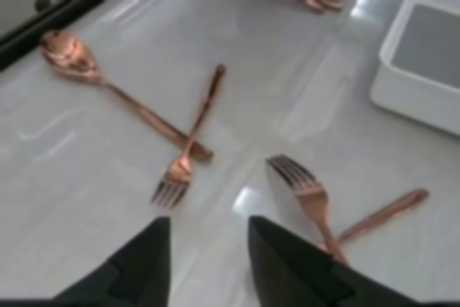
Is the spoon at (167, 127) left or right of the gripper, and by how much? Roughly 2.3 cm left.
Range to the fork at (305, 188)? Around 24.4 cm.
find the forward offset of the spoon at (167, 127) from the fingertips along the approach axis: Looks like 19.2 cm.
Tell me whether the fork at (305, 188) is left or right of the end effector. The answer is right.
